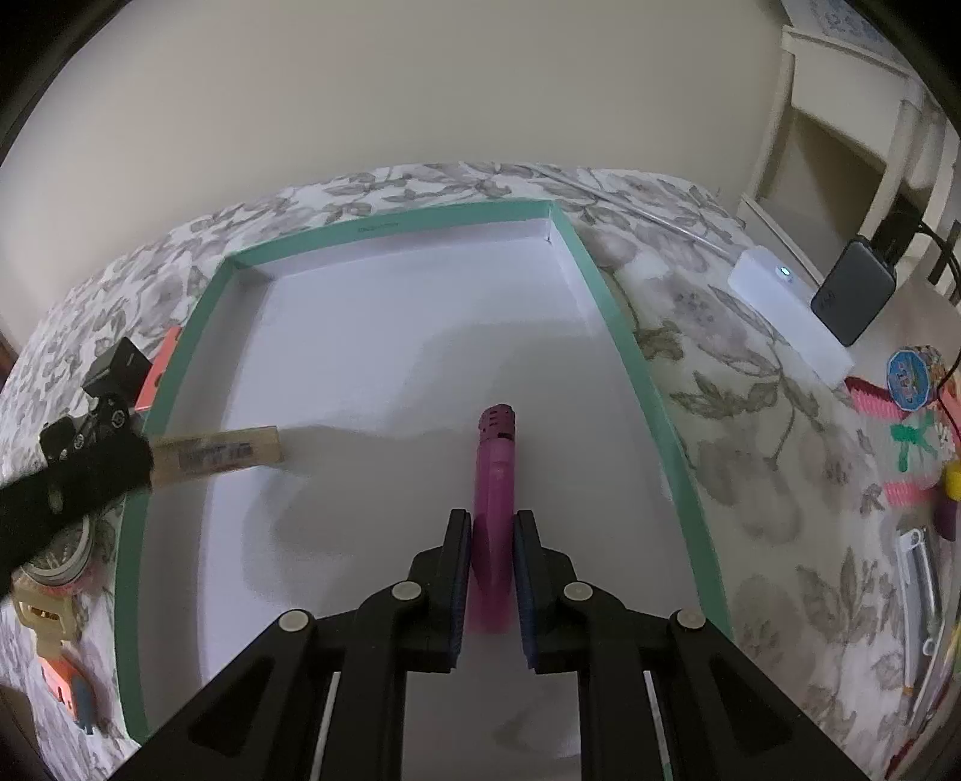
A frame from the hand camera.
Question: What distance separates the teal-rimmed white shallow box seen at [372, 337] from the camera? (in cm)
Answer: Around 18.4 centimetres.

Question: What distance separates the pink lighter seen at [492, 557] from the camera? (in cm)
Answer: Around 11.3 centimetres.

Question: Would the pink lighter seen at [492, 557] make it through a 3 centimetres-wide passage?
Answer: yes

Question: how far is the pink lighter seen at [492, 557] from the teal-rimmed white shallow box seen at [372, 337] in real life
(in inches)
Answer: Roughly 5.1 inches.

